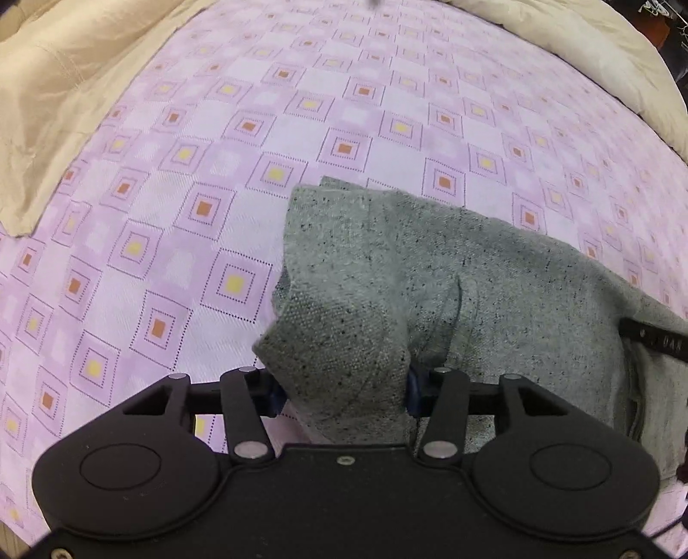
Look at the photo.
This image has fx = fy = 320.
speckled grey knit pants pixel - <494, 296>
